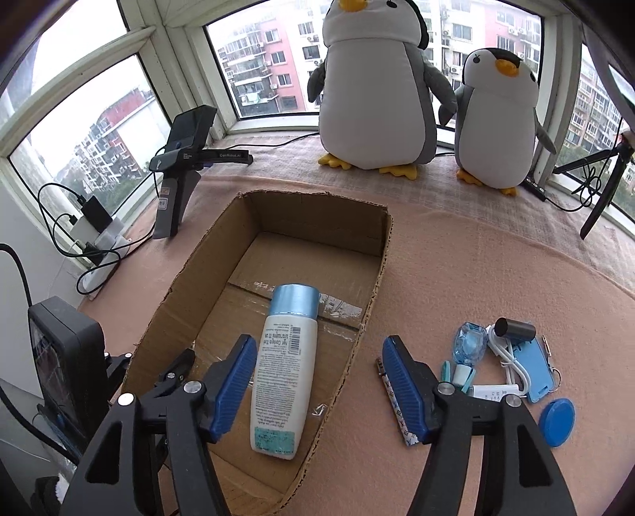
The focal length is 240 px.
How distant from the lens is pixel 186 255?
30.6 cm

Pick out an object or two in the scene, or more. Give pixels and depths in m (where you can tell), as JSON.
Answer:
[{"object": "white cable", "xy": [512, 357]}, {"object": "patterned strip", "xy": [395, 405]}, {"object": "open cardboard box", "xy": [318, 210], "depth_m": 0.234}, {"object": "blue card holder", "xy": [534, 369]}, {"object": "blue disc", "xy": [558, 423]}, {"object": "tripod leg", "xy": [603, 199]}]

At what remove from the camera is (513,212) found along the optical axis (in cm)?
25.5

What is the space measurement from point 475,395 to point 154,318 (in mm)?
277

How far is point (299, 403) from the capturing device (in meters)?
0.16

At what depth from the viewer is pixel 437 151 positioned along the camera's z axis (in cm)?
34.4

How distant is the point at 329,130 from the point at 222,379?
34.1 centimetres

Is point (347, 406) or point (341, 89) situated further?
point (341, 89)

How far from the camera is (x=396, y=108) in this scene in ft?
0.80

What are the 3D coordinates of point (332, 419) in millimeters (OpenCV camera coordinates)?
(11, 118, 177)

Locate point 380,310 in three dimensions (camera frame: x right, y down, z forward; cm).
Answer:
(5.7, 3.3, 22.0)

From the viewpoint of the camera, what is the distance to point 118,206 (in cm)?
39.3

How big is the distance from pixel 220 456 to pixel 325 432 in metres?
0.10

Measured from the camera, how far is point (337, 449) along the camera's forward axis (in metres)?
0.16

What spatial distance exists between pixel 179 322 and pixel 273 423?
0.13 meters

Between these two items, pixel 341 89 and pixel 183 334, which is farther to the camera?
pixel 341 89

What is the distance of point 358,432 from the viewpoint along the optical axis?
0.17 meters

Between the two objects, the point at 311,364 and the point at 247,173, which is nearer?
the point at 311,364
